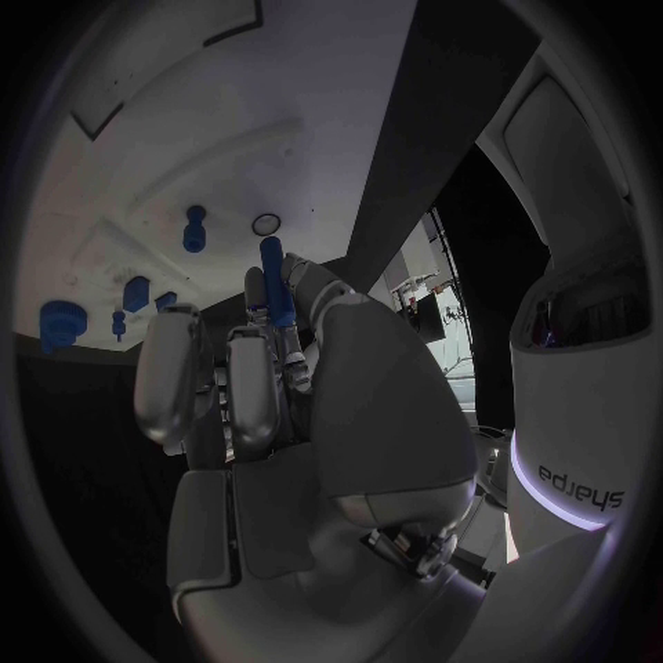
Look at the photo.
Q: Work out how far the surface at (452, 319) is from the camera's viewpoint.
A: approximately 338.9 centimetres
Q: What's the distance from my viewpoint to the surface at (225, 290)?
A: approximately 20.0 centimetres
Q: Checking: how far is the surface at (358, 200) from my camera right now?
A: approximately 14.9 centimetres
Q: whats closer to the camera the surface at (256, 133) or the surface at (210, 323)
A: the surface at (256, 133)
